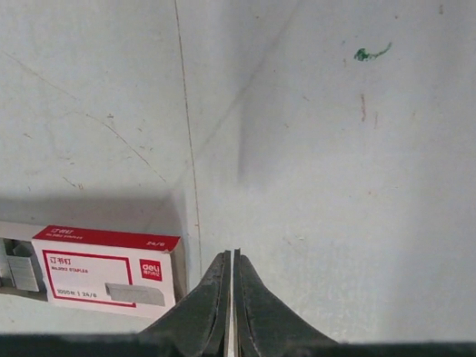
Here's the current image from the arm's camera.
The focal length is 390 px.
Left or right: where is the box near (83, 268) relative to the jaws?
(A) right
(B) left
(B)
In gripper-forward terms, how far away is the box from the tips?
1.3 cm
